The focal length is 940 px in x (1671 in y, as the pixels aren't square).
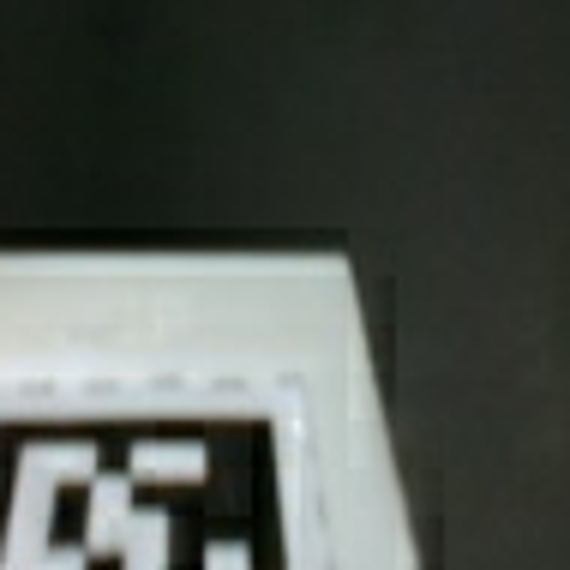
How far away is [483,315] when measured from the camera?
135 millimetres

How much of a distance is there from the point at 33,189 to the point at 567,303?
7.4 cm

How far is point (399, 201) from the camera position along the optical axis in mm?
130

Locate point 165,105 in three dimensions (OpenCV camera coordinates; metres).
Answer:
(-0.016, -0.013, 0.124)

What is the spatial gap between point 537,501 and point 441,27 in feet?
0.15

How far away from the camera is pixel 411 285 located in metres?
0.13

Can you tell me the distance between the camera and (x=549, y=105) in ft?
0.42

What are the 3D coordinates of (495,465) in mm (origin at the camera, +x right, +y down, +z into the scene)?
(30, 15, 141)

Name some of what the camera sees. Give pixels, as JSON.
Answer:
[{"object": "black tag", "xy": [135, 549]}]

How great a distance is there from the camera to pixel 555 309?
136 mm

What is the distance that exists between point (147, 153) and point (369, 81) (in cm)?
3.0

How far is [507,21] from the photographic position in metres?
0.12

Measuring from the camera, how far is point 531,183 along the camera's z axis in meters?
0.13

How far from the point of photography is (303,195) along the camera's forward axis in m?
0.13
